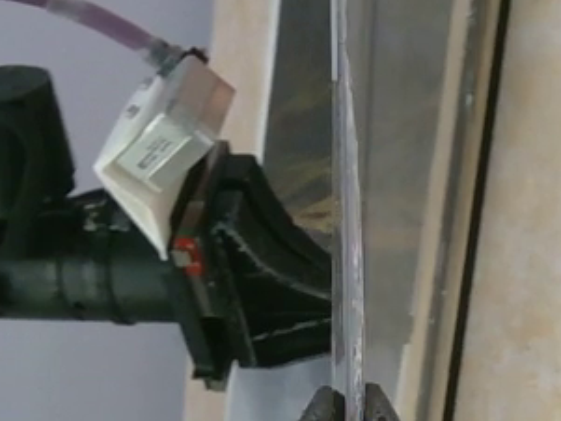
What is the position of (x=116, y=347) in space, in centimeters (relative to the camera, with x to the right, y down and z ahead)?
(-17.6, 15.1, 89.5)

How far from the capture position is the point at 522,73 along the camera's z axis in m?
0.371

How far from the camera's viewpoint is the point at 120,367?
89.7cm

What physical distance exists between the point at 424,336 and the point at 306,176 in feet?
0.730

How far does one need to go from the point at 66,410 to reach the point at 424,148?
23.32 inches

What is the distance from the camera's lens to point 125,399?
0.899 m

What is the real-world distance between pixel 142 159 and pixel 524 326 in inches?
7.03

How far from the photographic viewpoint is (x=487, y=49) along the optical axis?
394mm

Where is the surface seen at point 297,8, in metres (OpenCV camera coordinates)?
(0.015, -0.155, 0.644)

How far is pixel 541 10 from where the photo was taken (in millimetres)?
365

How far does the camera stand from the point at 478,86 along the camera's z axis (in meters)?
0.397

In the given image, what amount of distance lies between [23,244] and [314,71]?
0.280 metres

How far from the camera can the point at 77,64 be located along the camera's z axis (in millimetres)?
894

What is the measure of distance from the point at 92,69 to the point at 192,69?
1.975 feet

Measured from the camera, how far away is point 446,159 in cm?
41.3

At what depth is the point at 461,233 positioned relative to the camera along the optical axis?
39.8 cm

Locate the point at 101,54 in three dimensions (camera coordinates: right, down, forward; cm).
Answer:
(-18.6, -16.3, 90.4)

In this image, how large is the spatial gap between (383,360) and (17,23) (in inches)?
24.53
